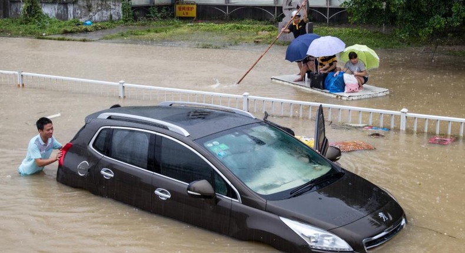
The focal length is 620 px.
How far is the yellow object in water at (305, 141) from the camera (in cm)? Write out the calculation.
Edges: (295, 136), (313, 147)
Actual span ≈ 34.4 cm
Span in pixels = √((313 − 295)² + (147 − 136)²) = 21 px
Depth = focal length × actual span ÷ span in pixels = 620 × 34.4 ÷ 21 = 1015.6 cm
